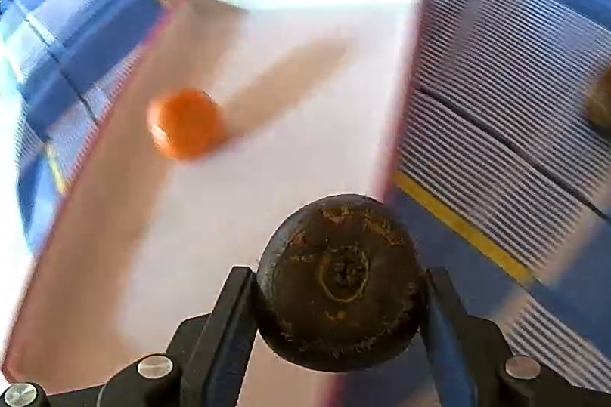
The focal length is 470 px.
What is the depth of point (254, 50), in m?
0.30
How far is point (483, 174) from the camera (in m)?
0.21
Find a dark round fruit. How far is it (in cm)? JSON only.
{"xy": [340, 275], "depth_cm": 10.7}
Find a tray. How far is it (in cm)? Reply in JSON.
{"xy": [302, 58], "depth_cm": 28.4}
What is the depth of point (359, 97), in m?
0.25
